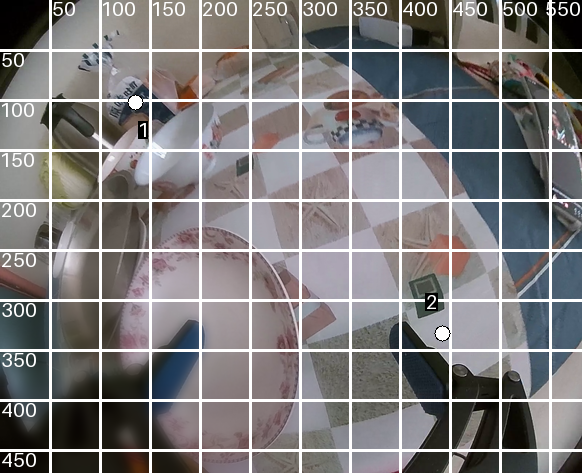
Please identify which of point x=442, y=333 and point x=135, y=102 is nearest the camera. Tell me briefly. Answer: Point x=442, y=333 is in front.
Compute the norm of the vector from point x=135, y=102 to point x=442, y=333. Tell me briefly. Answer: I get 533 millimetres.
